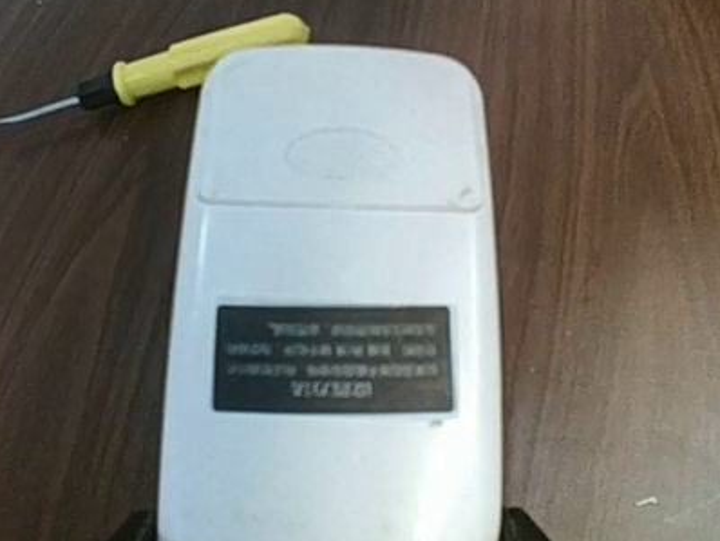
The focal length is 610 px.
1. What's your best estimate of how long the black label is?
Roughly 1.4 in
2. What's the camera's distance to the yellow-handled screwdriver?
Roughly 9.3 in
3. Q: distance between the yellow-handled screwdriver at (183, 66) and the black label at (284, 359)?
Roughly 6.9 in
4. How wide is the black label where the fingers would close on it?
Roughly 0.6 in
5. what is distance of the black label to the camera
Roughly 3.6 in
